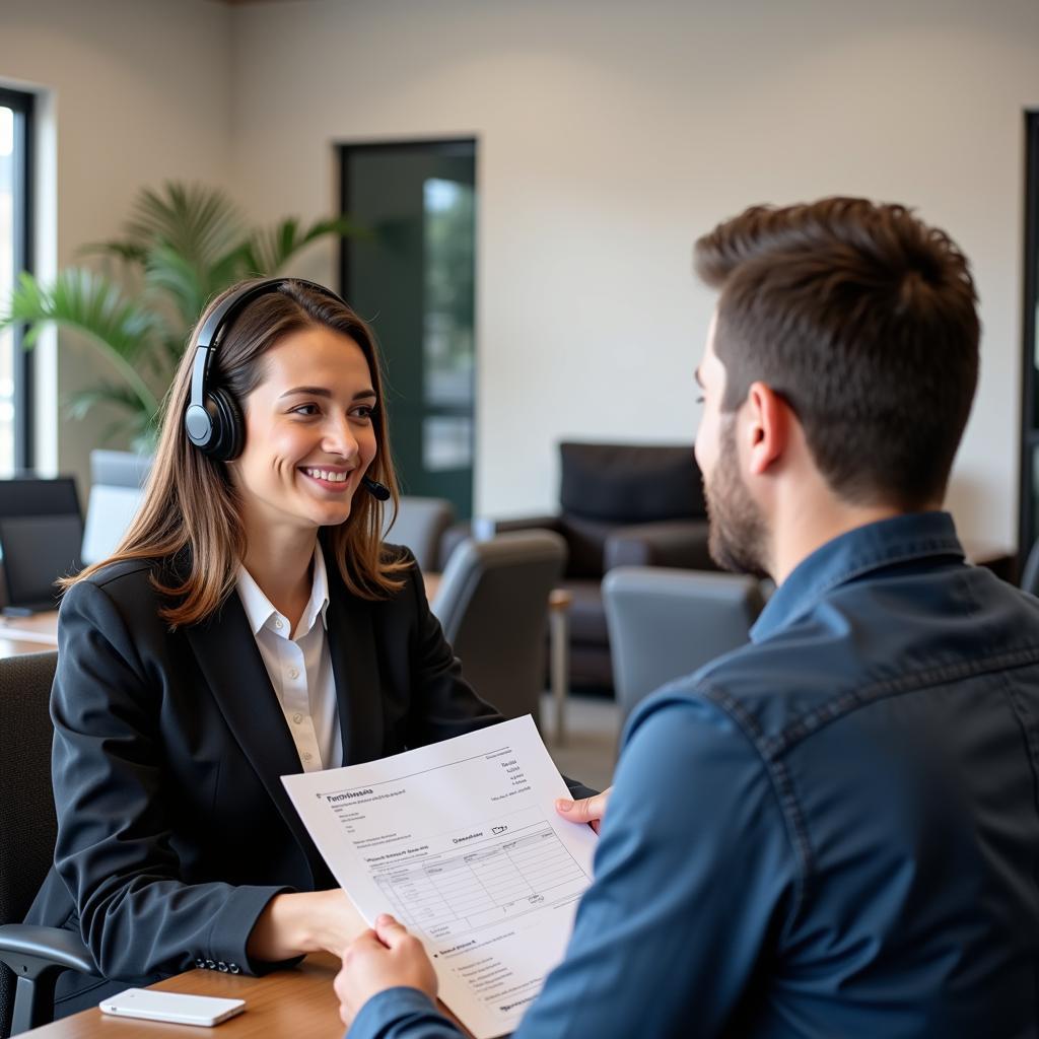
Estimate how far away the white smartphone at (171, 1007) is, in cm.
122.6
